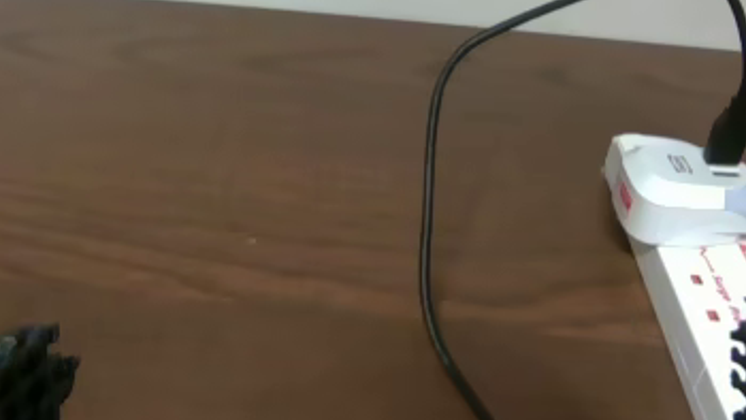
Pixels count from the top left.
If the image is covered over from the bottom upward, is the black plug hidden before the white adapter?
[A] yes [B] no
[B] no
If you read the photo like a line of Hebrew text, does the white adapter come after or before the middle?
[A] after [B] before
[B] before
Of two statements, 'the white adapter is left of the centre' and 'the white adapter is right of the centre', which is true, the first or the second?
[A] the second [B] the first
[A] the second
If the picture were mirrored top-to-bottom, would the white adapter then sit nearer the top edge than the black plug?
[A] no [B] yes
[B] yes
